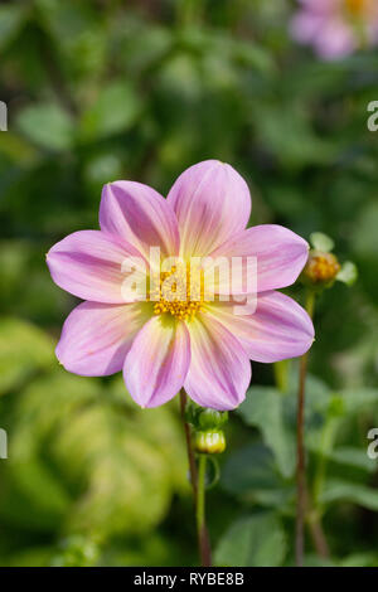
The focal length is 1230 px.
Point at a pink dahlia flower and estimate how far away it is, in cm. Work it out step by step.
Location: (185, 324)
Edges: (57, 284), (296, 276)
Size in the image = √((296 − 57)² + (284 − 276)²) = 239 px
True size ≈ 8.4 cm
Distance = focal length × true size / size in the image = 1230 × 8.4 / 239 = 43.2 cm
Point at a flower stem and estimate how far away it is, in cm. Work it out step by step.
Location: (303, 451)
Edges: (297, 564), (308, 290)
Size in the image = √((308 − 297)² + (564 − 290)²) = 274 px
True size ≈ 10.7 cm
Distance = focal length × true size / size in the image = 1230 × 10.7 / 274 = 48.0 cm
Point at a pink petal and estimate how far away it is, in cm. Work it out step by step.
Location: (269, 326)
Edges: (208, 313), (313, 336)
Size in the image = √((313 − 208)² + (336 − 313)²) = 107 px
True size ≈ 3.7 cm
Distance = focal length × true size / size in the image = 1230 × 3.7 / 107 = 42.5 cm
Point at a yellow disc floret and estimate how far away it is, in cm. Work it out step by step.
Location: (178, 291)
Edges: (148, 297), (203, 286)
Size in the image = √((203 − 148)² + (297 − 286)²) = 56 px
True size ≈ 2.1 cm
Distance = focal length × true size / size in the image = 1230 × 2.1 / 56 = 46.1 cm
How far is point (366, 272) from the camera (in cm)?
66.7
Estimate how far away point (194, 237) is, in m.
0.446
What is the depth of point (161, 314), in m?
0.449
